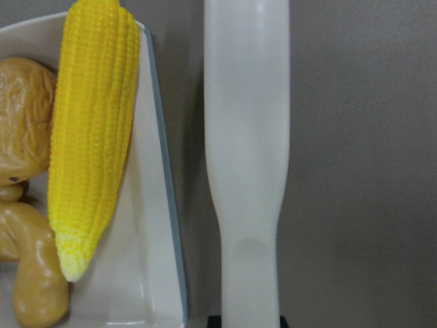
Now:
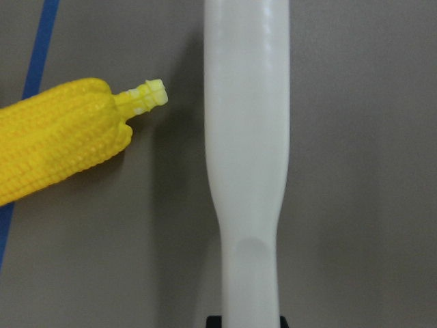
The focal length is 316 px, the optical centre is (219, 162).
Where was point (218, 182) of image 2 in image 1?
moved
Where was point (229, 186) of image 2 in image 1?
moved
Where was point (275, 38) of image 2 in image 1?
moved
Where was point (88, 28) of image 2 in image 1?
hidden
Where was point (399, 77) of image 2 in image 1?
out of view
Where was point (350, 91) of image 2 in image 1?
out of view
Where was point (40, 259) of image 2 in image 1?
out of view
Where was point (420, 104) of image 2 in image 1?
out of view
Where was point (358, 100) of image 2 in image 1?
out of view
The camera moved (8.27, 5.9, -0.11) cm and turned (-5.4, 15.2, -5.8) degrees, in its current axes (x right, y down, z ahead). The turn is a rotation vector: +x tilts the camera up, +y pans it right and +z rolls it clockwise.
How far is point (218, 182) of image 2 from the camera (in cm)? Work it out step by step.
Match in image 1: it moved, so can't triangulate
Depth ≈ 12.5 cm
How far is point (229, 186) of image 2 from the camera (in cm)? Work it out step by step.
Match in image 1: it moved, so can't triangulate
Depth ≈ 12.2 cm
